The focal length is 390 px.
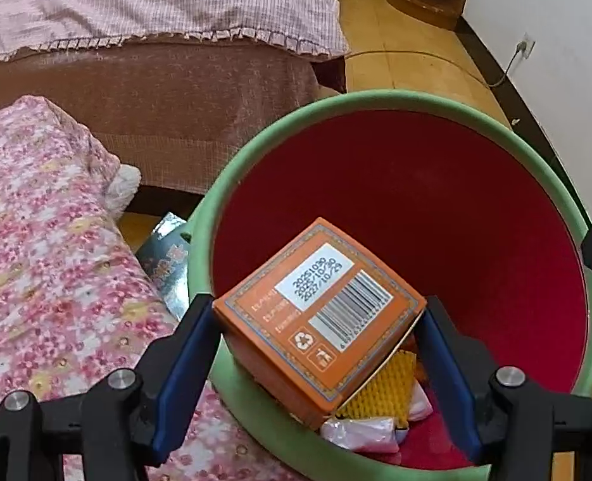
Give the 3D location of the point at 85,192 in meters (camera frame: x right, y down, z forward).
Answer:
(-0.133, -0.027, 0.218)

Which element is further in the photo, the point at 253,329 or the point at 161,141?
the point at 161,141

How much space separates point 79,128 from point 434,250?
36.7 cm

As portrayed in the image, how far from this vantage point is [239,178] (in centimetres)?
21.2

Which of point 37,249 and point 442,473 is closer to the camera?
point 442,473

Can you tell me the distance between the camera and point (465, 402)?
73mm

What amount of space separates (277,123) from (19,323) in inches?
7.34

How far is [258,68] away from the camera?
1.963 ft

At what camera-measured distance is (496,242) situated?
0.28 m

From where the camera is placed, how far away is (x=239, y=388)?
141mm

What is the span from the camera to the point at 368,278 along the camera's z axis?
108 millimetres

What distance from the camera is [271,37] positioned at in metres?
0.57

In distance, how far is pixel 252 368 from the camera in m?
0.12

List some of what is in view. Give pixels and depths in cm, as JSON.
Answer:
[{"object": "orange box", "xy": [317, 311], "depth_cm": 10.2}, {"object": "bin", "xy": [263, 156], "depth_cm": 22.4}]

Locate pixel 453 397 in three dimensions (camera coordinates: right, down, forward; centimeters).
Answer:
(3.6, 3.8, 8.1)

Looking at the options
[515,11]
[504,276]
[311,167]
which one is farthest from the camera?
[515,11]

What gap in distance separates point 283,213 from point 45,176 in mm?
165

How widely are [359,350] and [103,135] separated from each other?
74.2 centimetres
